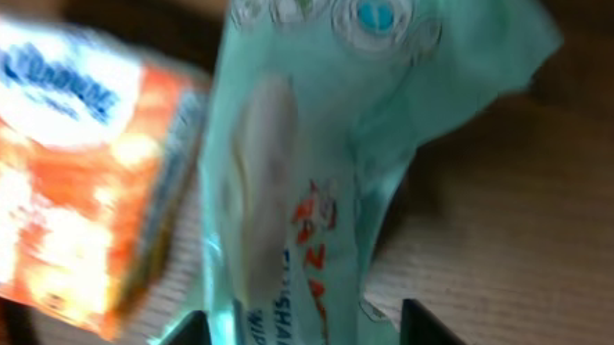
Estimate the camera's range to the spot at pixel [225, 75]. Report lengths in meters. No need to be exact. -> Around 0.09 meters.
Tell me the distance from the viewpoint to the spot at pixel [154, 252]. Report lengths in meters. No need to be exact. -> Around 0.13 meters.
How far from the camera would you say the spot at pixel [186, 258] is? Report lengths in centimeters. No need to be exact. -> Around 14 centimeters.
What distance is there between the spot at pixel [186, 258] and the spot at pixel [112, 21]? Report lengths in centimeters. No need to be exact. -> Around 7 centimeters.
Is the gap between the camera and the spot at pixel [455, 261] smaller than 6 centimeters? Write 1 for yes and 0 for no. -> 0
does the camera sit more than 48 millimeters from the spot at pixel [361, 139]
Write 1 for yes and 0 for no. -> 1
